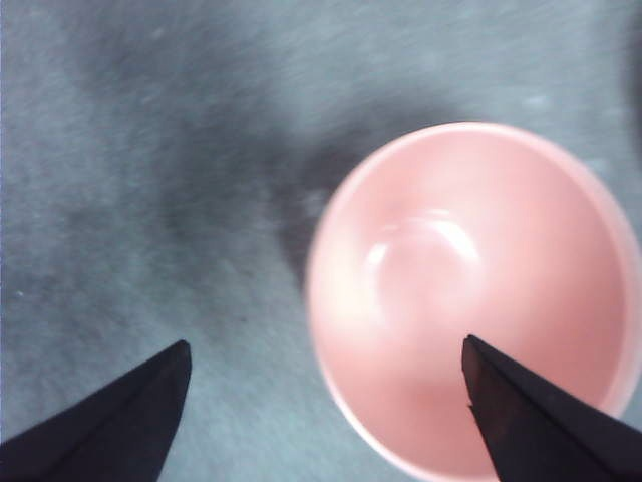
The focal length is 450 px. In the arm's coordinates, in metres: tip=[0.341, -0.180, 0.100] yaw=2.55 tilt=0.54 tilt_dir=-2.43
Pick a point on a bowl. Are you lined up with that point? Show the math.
Bowl: at (466, 228)
Where the gripper would land: (320, 345)
Gap right in the picture ≈ 0.073 m
Gap up in the picture ≈ 0.048 m
Picture right, in the arm's axes = (cos(yaw), sin(yaw)) = (cos(2.55), sin(2.55)) = (-0.830, 0.558)
Picture up, in the arm's axes = (-sin(yaw), cos(yaw)) = (-0.558, -0.830)
Move = gap right × picture right + gap up × picture up = 0.073 × (-0.830, 0.558) + 0.048 × (-0.558, -0.830) = (-0.087, 0.001) m
Target = tip + move = (0.341, -0.180) + (-0.087, 0.001) = (0.254, -0.179) m
Length of the move = √((-0.087)² + 0.001²) = 0.087 m
Lined up (within 0.02 m)? 0.087 ≥ 0.02, so no
